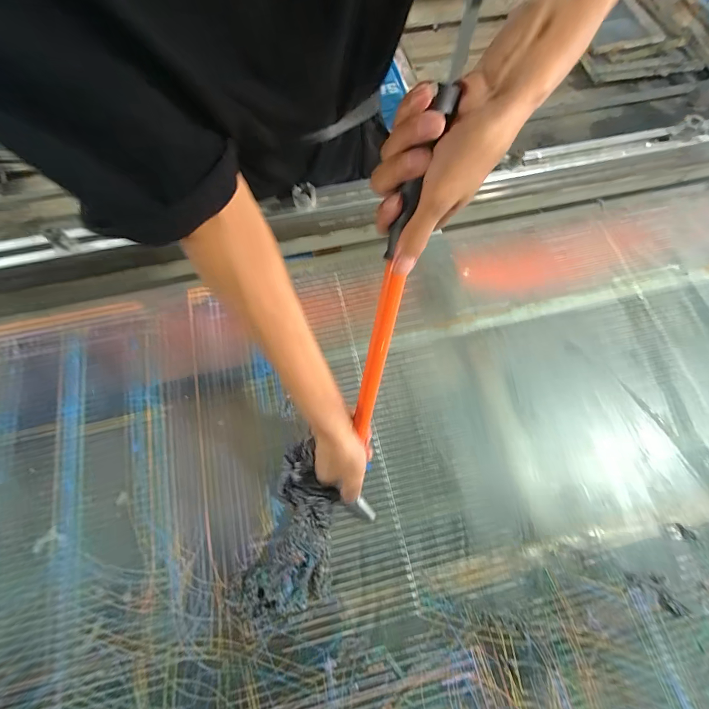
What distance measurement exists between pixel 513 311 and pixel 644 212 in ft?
1.080

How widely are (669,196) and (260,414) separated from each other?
83.6cm

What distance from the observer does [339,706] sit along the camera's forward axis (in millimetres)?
377

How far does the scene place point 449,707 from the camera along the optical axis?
379mm

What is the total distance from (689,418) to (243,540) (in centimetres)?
66.7

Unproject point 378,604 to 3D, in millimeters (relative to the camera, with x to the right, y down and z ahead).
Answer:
(30, 313, 409)

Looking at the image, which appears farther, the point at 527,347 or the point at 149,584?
the point at 527,347

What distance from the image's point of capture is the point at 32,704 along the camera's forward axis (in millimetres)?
370

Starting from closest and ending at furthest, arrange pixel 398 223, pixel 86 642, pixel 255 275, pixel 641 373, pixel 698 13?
pixel 398 223 < pixel 255 275 < pixel 86 642 < pixel 641 373 < pixel 698 13

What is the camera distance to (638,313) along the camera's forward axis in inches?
21.17

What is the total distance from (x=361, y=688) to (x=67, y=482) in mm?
455

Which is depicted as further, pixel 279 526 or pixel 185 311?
pixel 185 311

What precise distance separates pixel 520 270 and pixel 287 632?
25.05 inches

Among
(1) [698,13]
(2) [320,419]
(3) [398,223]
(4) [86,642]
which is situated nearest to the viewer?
(3) [398,223]

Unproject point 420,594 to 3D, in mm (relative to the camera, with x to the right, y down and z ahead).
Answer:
(84, 303, 414)

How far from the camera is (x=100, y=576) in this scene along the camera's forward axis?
0.410 meters

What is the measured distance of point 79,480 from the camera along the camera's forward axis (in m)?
0.446

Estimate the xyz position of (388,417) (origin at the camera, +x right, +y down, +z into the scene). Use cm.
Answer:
(5.0, 9.3, 48.4)

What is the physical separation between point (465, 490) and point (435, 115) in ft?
1.414

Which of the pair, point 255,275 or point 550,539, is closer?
point 255,275

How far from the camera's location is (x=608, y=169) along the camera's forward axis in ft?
2.069

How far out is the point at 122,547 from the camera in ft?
1.379

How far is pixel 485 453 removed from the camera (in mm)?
469
